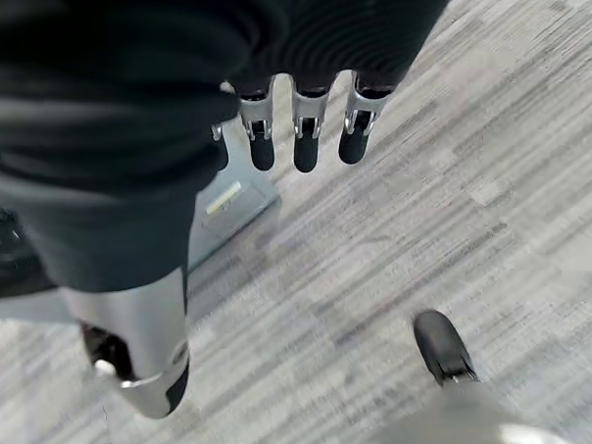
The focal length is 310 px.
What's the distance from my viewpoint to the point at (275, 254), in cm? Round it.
65 cm
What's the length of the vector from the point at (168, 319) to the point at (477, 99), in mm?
748 mm
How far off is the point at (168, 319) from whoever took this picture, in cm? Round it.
7 cm
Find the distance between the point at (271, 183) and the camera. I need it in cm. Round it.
72 cm
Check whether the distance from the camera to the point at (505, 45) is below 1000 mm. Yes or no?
yes
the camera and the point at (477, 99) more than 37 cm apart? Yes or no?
yes
